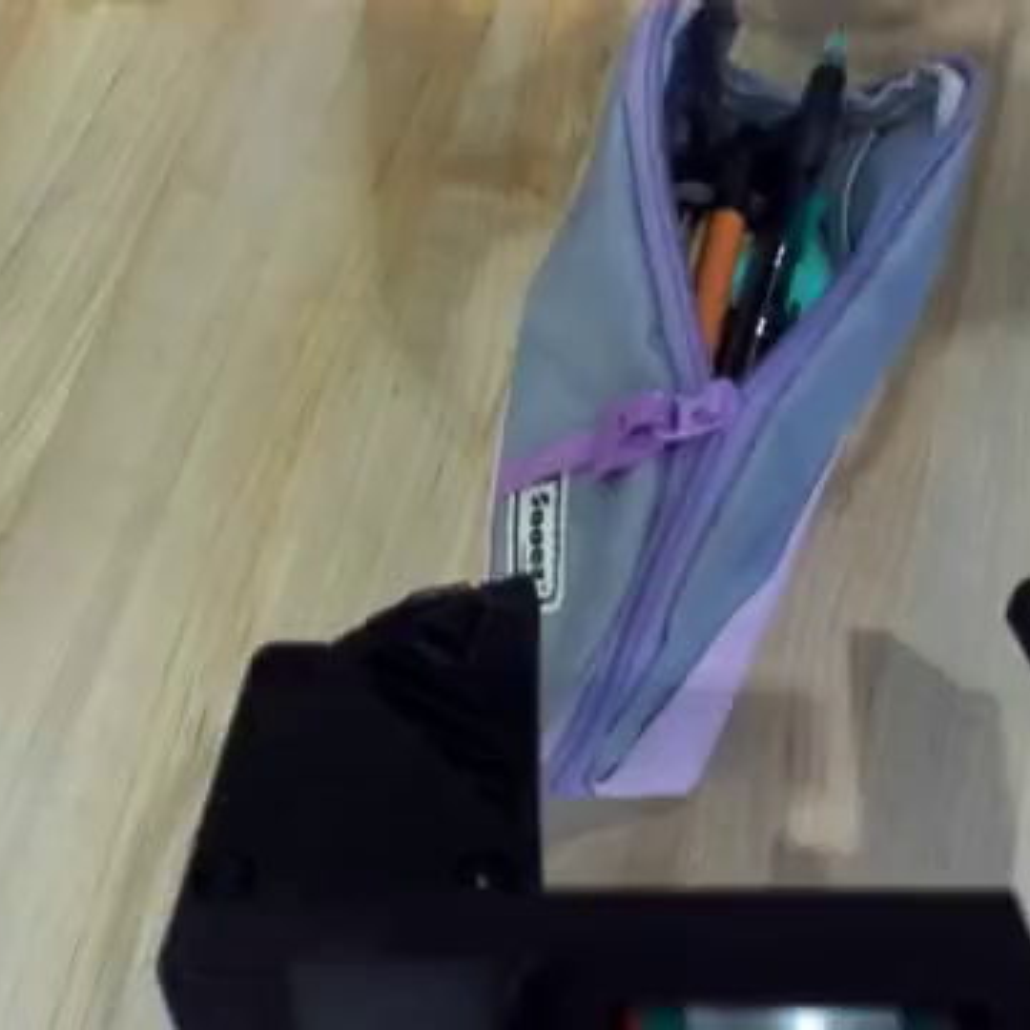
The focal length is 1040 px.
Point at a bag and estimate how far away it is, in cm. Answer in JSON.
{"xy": [668, 459], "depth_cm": 23.8}
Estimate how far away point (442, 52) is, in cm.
37.5
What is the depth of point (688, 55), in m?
0.28
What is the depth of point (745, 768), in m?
0.31
